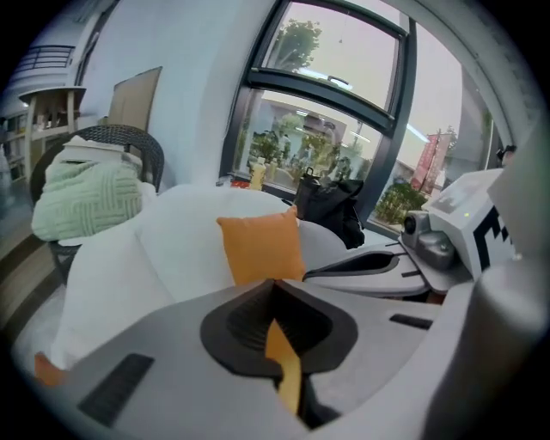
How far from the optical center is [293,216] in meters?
0.290

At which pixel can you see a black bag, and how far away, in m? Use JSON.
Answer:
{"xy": [330, 206], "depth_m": 0.468}

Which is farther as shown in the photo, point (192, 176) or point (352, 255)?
point (192, 176)

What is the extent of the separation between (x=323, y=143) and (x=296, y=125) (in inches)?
8.00

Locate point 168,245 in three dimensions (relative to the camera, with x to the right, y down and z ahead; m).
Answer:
(-0.235, 0.061, 0.239)

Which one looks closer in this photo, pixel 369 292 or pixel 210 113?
pixel 369 292

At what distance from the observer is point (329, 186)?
55.2 centimetres

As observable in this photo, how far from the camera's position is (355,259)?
12.4cm

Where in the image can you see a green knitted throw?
(85, 198)

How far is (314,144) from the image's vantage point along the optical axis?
71.7cm

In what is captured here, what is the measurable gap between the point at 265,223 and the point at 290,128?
2.344 ft

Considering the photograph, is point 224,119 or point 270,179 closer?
point 224,119

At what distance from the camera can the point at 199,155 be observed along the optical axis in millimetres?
506

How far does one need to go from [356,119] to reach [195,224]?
3.160 ft

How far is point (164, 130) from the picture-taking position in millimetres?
425

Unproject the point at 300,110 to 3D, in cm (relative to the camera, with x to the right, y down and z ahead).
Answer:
(15.9, -64.2, 63.3)

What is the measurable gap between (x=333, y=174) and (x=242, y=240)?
0.763 meters

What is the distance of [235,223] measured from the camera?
262 mm

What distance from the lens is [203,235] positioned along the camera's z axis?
0.290 m
